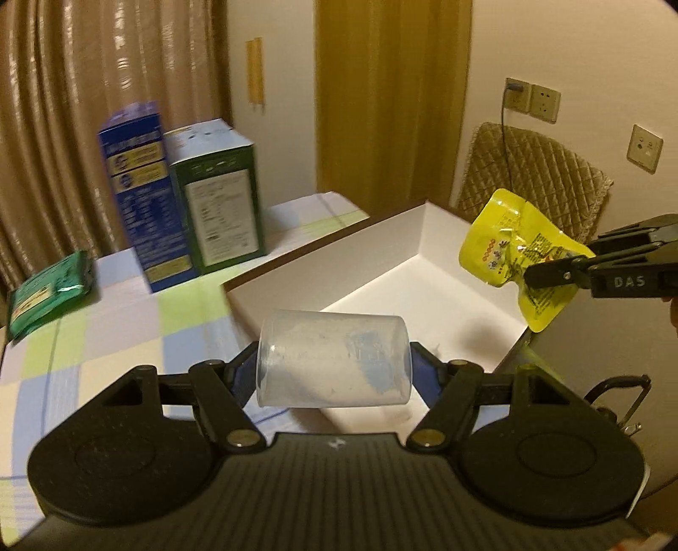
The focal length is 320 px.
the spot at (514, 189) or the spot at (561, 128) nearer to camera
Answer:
the spot at (561, 128)
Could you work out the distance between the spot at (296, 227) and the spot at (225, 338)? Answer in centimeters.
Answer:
28.6 centimeters
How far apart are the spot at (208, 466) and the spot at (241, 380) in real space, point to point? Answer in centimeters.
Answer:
6.2 centimeters
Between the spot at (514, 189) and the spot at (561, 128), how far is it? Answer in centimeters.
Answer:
21.6 centimeters
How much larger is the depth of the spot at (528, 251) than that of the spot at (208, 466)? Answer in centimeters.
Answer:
17.5 centimeters
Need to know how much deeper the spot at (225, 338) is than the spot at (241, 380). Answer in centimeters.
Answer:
28.7 centimeters
